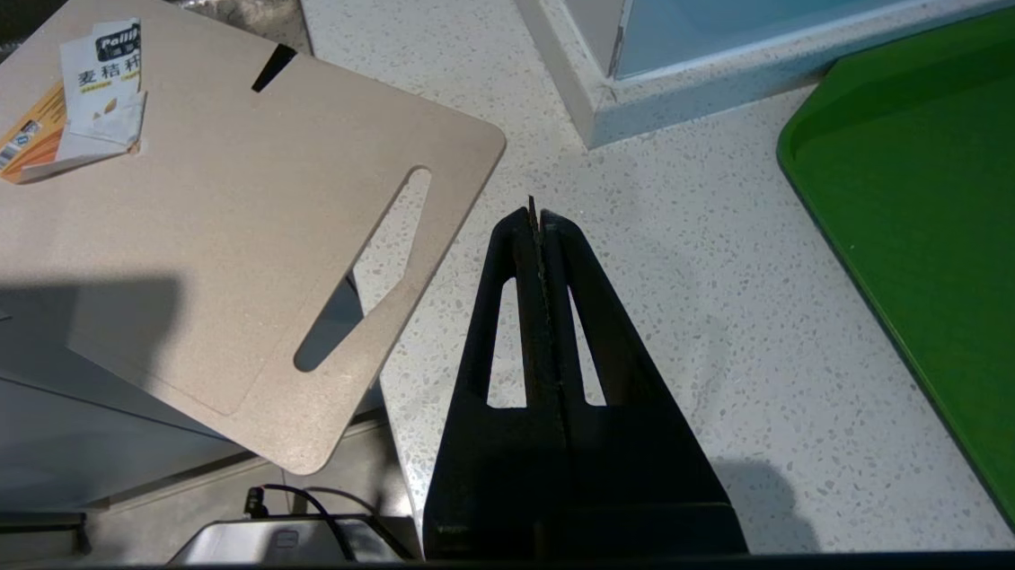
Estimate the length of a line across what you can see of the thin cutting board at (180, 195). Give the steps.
True size ~ 24.9 cm
Opposite edges: (89, 358), (268, 40)
Size in the image = sqrt((268 - 89)**2 + (358 - 40)**2) = 365 px
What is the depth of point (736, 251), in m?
0.345
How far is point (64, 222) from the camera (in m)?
0.372
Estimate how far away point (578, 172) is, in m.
0.375
